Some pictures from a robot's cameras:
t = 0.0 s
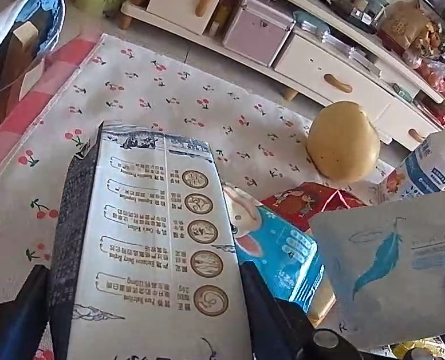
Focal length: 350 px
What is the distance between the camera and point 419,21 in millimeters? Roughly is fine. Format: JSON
{"estimate_mm": 1389}

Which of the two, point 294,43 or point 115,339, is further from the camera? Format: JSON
{"estimate": "point 294,43"}

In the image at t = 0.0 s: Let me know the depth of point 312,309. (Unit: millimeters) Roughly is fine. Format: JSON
{"estimate_mm": 222}

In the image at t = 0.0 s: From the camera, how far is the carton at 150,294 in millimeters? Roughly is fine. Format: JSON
{"estimate_mm": 97}

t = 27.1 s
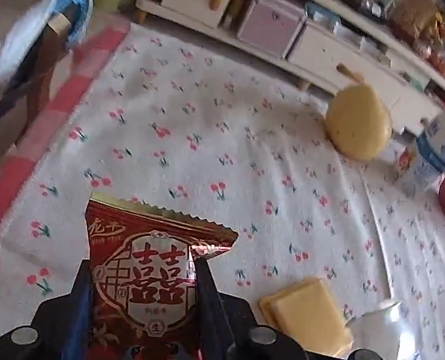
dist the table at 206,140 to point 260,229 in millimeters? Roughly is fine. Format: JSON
{"estimate_mm": 90}

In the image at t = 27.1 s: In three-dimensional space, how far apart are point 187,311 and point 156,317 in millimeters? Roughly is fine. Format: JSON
{"estimate_mm": 10}

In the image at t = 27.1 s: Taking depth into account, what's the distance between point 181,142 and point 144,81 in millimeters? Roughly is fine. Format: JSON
{"estimate_mm": 84}

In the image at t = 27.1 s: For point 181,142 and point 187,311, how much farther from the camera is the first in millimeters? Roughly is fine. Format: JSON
{"estimate_mm": 176}

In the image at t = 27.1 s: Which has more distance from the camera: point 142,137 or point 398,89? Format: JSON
{"estimate": "point 398,89"}

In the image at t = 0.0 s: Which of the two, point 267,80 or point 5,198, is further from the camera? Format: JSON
{"estimate": "point 267,80"}

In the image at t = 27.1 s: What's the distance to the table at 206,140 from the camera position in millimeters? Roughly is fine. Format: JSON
{"estimate_mm": 296}

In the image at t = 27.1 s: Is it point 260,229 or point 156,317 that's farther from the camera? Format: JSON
{"estimate": "point 260,229"}

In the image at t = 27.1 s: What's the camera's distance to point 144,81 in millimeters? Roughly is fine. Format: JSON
{"estimate_mm": 318}

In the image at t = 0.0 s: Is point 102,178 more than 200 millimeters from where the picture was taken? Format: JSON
{"estimate": false}

